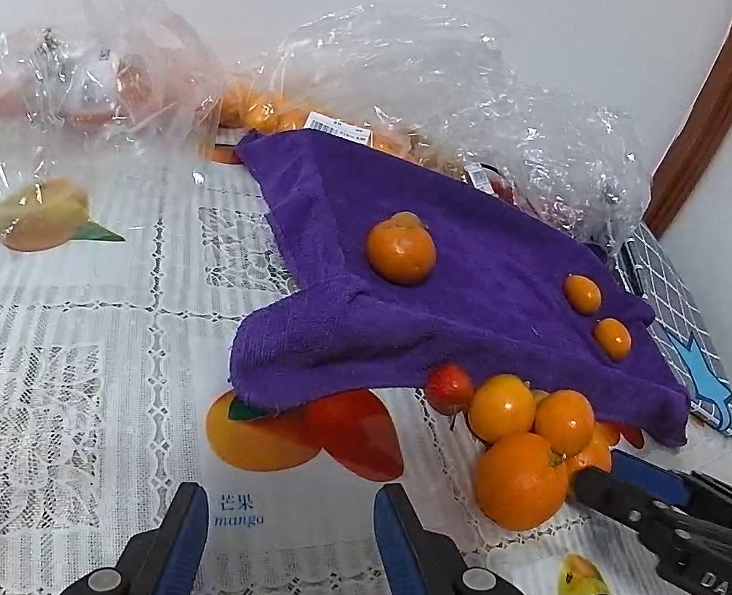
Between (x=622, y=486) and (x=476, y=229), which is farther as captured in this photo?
(x=476, y=229)

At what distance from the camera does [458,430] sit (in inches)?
8.09

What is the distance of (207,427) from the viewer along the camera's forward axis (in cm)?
14.6

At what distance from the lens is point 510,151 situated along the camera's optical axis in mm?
467

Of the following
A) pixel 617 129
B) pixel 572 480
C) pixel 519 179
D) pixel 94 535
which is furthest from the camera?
pixel 519 179

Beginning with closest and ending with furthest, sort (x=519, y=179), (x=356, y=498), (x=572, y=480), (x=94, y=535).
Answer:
(x=94, y=535) < (x=356, y=498) < (x=572, y=480) < (x=519, y=179)

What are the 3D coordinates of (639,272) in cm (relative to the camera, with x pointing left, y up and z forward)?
(-32.4, 4.4, 45.8)

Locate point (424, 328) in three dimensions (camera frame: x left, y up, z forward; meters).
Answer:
(-0.025, -0.013, 0.190)

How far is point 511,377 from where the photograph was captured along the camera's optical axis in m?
0.21

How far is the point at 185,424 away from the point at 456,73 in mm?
456

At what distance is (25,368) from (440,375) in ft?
0.58

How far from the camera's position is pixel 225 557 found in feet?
0.38

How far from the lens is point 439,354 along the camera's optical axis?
0.20 m

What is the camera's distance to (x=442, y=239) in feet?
1.15

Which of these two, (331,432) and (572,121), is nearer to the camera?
(331,432)

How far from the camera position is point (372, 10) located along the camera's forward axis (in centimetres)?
37.1

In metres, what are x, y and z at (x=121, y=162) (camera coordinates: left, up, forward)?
(0.154, 0.095, 0.253)

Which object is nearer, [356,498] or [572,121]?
[356,498]

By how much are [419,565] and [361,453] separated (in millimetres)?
94

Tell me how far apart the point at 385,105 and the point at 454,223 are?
145 millimetres

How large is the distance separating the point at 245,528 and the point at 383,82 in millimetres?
420

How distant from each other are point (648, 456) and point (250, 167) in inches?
14.50

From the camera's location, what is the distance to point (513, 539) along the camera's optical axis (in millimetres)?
170
